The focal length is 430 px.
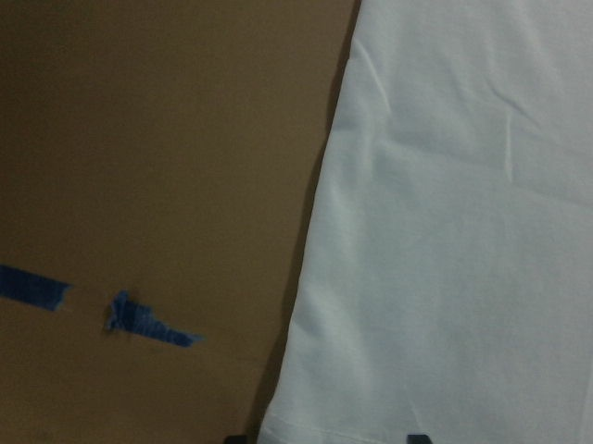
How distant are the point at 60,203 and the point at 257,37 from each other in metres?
0.10

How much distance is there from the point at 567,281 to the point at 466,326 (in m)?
0.06

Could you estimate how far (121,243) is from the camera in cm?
15.6

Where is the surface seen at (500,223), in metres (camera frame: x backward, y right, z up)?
(-0.190, 0.090, 0.001)

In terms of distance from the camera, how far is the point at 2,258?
0.15 meters

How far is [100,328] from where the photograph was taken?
0.15 metres

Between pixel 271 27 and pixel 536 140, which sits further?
pixel 536 140

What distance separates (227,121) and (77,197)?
0.202ft

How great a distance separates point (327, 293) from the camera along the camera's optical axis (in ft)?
0.56

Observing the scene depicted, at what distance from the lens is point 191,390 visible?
0.510 feet

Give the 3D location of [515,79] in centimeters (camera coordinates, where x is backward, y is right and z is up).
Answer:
(-20.0, 10.1, 6.8)

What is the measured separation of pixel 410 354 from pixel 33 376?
138 millimetres

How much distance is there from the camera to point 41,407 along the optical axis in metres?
0.14

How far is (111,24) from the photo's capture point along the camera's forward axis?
0.16m

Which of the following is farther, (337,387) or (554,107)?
(554,107)

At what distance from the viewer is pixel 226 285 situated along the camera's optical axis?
0.532ft

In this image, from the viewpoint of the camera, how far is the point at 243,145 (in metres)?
0.17

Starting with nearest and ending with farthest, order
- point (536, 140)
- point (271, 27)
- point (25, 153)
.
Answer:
point (25, 153) → point (271, 27) → point (536, 140)

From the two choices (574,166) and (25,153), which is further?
(574,166)

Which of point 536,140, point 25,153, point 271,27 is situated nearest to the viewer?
point 25,153

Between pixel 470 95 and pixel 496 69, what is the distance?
0.064 ft

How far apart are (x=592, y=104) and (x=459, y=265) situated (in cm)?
10.8

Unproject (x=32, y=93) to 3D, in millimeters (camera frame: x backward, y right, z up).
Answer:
(-155, -95, 47)
